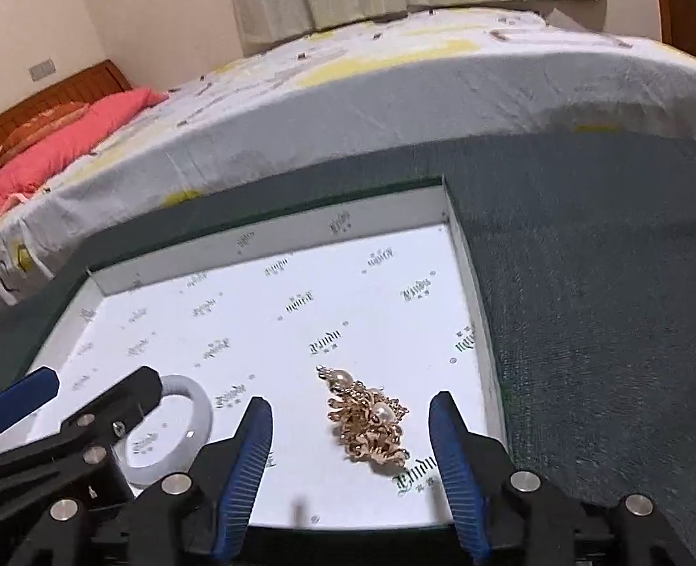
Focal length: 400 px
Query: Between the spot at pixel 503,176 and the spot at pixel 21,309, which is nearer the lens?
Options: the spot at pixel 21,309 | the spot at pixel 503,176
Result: the spot at pixel 503,176
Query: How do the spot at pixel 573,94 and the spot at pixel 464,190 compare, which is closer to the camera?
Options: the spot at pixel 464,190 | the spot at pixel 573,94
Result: the spot at pixel 464,190
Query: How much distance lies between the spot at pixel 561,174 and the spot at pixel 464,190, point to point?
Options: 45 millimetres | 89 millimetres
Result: 89 millimetres
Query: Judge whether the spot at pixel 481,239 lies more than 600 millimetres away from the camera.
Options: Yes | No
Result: No
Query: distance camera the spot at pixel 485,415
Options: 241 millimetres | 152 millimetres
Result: 152 millimetres
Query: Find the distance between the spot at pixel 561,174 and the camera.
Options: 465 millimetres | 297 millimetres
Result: 297 millimetres
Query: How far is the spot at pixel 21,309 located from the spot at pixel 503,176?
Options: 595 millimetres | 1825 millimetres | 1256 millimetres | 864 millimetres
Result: 595 millimetres
